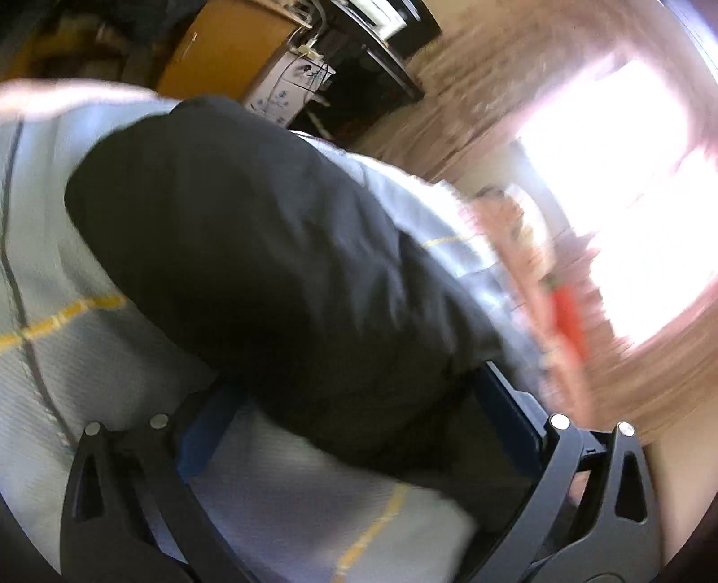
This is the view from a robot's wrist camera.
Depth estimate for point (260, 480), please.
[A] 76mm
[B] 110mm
[A]
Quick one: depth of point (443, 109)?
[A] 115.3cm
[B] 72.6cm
[A]
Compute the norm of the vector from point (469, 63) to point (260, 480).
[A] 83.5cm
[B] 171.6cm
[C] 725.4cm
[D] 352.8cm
[B]
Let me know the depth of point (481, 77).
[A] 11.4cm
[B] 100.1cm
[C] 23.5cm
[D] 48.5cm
[B]
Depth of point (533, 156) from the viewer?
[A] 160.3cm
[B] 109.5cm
[B]
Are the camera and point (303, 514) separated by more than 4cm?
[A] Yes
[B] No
[A]
